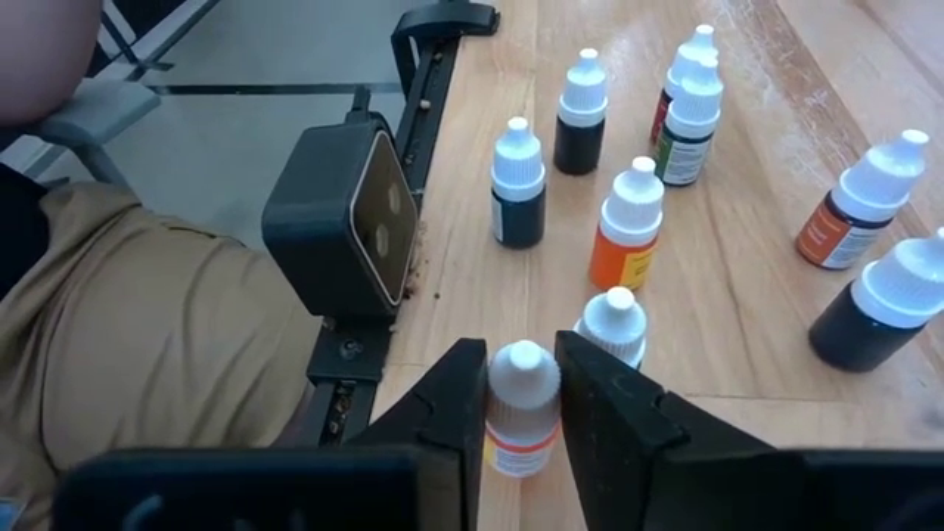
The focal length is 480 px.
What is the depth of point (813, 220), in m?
0.157
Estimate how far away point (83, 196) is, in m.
0.498
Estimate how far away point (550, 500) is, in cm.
12.5
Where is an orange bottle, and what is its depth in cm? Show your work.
Position in the image: (630, 213)
Edge pixels: (601, 218), (658, 231)
Size in the image = sqrt((658 - 601)**2 + (231 - 218)**2) = 58 px
Physical size ~ 1.7 cm
Distance from the camera = focal length * physical size / size in the image = 480 * 1.7 / 58 = 14.1 cm
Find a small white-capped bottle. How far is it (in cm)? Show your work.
Position in the image: (611, 325)
Edge pixels: (589, 302), (645, 338)
Size in the image = sqrt((645 - 589)**2 + (338 - 302)**2) = 67 px
Physical size ~ 1.5 cm
Distance from the camera = focal length * physical size / size in the image = 480 * 1.5 / 67 = 10.7 cm
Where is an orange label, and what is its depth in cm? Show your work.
Position in the image: (621, 263)
Edge pixels: (591, 256), (648, 268)
Size in the image = sqrt((648 - 591)**2 + (268 - 256)**2) = 58 px
Physical size ~ 1.8 cm
Distance from the camera = focal length * physical size / size in the image = 480 * 1.8 / 58 = 14.9 cm
